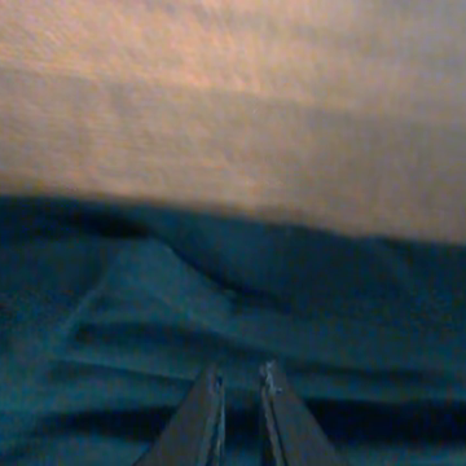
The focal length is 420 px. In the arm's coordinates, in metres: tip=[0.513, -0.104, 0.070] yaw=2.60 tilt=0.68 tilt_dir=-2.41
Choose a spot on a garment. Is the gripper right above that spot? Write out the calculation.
Garment: pixel (35, 315)
Where the gripper would land: (199, 352)
Offset right in the image ~ -0.059 m
Offset up in the image ~ 0.013 m
Image right, in the arm's axes = (cos(yaw), sin(yaw)) = (cos(2.60), sin(2.60)) = (-0.857, 0.516)
Image up, in the arm's axes = (-sin(yaw), cos(yaw)) = (-0.516, -0.857)
Move = offset right * image right + offset up * image up = -0.059 * (-0.857, 0.516) + 0.013 * (-0.516, -0.857) = (0.044, -0.042) m
Target = tip + move = (0.513, -0.104) + (0.044, -0.042) = (0.557, -0.146) m
Distance to move = sqrt(0.044**2 + (-0.042)**2) = 0.061 m
Lined up (within 0.02 m)? 0.061 >= 0.02, so no
